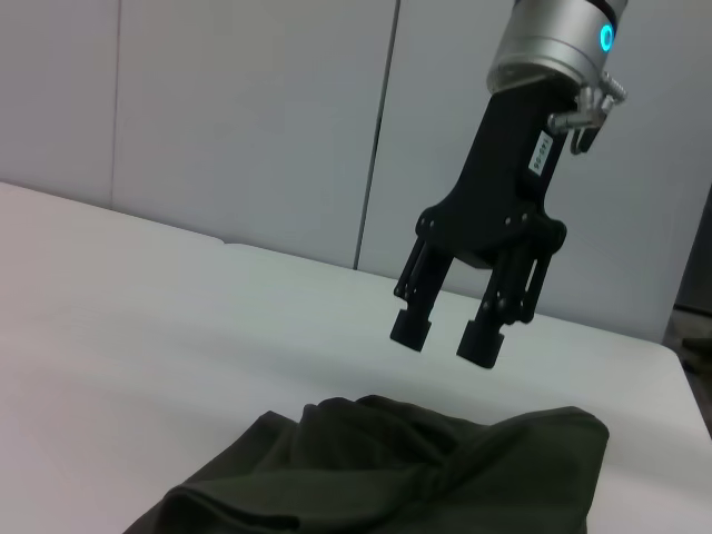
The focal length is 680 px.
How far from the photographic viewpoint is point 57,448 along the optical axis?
0.42m

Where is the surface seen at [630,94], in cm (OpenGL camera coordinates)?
(30.8, 19.4, -74.8)

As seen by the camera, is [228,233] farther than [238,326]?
Yes

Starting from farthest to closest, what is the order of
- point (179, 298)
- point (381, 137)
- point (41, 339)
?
point (381, 137) → point (179, 298) → point (41, 339)

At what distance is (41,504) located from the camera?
37.2 cm

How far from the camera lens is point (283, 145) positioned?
88.0cm

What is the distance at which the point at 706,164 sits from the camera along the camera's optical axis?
0.75 metres

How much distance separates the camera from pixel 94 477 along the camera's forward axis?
0.40m

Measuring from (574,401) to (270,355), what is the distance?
0.27 metres

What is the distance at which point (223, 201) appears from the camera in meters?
0.93

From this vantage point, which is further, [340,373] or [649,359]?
[649,359]

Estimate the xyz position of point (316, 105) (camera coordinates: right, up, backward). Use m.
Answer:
(-0.040, 0.210, -0.854)

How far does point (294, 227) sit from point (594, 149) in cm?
38.3

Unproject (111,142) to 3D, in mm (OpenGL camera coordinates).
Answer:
(-330, 179, -952)

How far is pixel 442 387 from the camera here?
1.940 ft

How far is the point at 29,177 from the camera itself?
1.01m

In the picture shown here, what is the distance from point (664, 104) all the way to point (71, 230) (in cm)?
71.3

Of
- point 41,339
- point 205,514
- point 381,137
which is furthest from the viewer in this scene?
point 381,137

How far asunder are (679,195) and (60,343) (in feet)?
2.14

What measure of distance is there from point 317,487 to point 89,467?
0.451 feet

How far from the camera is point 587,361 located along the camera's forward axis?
0.70 metres

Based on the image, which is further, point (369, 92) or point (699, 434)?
point (369, 92)

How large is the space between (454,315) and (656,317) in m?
0.24
